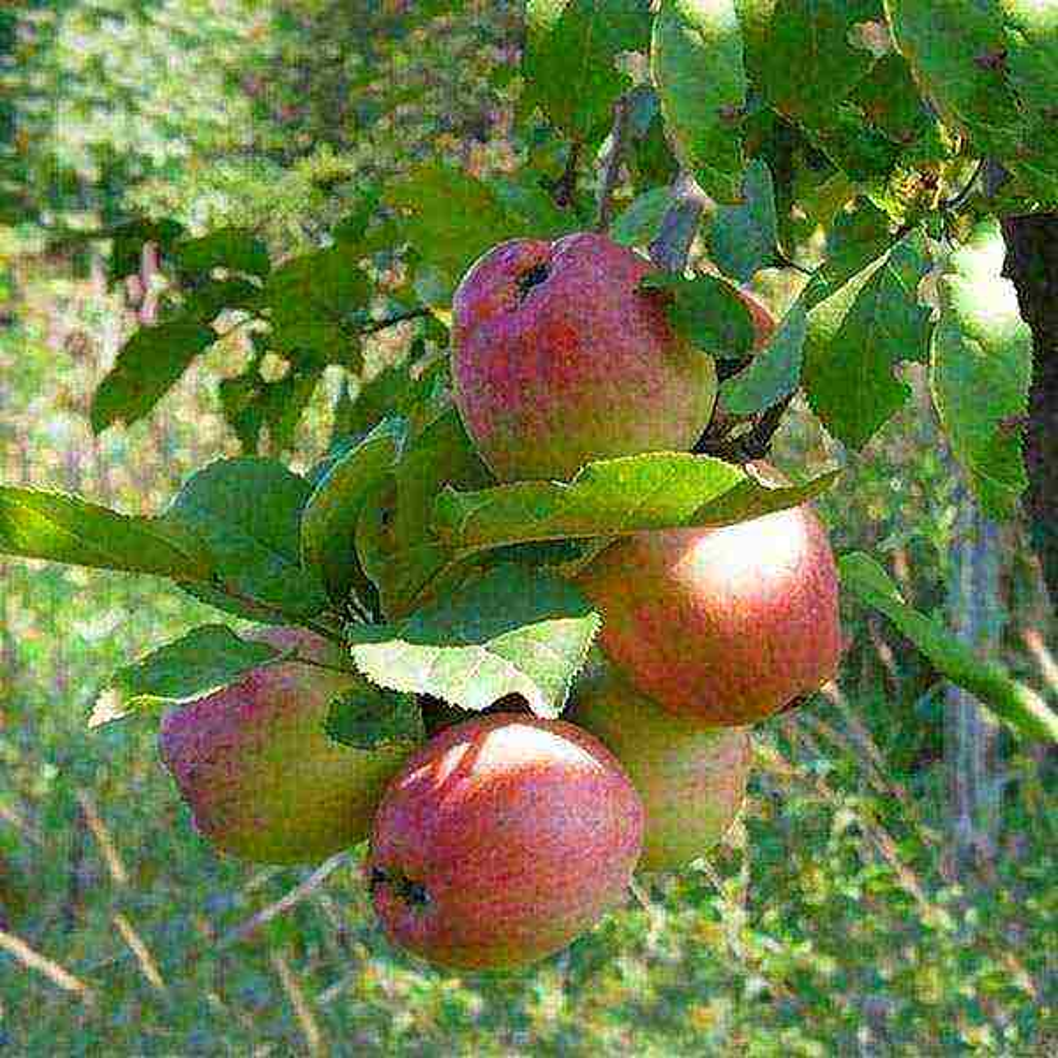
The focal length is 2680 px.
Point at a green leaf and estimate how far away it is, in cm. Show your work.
Pixel: (614, 503)
Edges: (434, 521), (833, 478)
Span in the image = sqrt((833 - 434)**2 + (521 - 478)**2) = 401 px
Real span ~ 9.6 cm
Distance = focal length * real span / span in the image = 2680 * 9.6 / 401 = 64.2 cm
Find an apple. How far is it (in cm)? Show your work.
Pixel: (503, 843)
Edges: (379, 917), (619, 769)
Span in the image = sqrt((619 - 379)**2 + (917 - 769)**2) = 282 px
Real span ~ 7.2 cm
Distance = focal length * real span / span in the image = 2680 * 7.2 / 282 = 68.4 cm
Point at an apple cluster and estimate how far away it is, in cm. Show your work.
Pixel: (637, 699)
Edges: (399, 942), (748, 297)
Span in the image = sqrt((748 - 399)**2 + (942 - 297)**2) = 733 px
Real span ~ 18.9 cm
Distance = focal length * real span / span in the image = 2680 * 18.9 / 733 = 69.1 cm
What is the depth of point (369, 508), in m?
0.703
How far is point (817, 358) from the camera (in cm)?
66.7
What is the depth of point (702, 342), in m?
0.683
